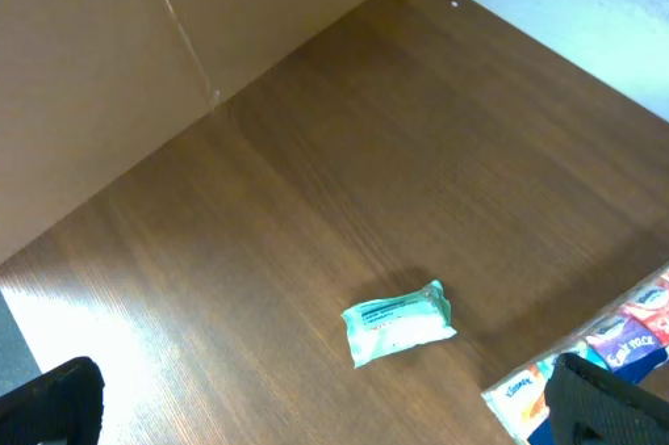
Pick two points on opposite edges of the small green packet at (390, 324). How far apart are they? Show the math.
True size ≈ 11.6 cm
Edges: (349, 338), (450, 305)
Apparent size = sqrt((450 - 349)^2 + (338 - 305)^2) = 106 px
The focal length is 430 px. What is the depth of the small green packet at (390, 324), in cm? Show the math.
Distance = focal length * true size / apparent size = 430 * 11.6 / 106 = 47.1 cm
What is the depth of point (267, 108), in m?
0.636
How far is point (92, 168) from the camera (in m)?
0.577
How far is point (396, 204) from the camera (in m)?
0.552
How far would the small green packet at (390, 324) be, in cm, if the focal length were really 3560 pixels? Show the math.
Distance = focal length * true size / apparent size = 3560 * 11.6 / 106 = 389.6 cm
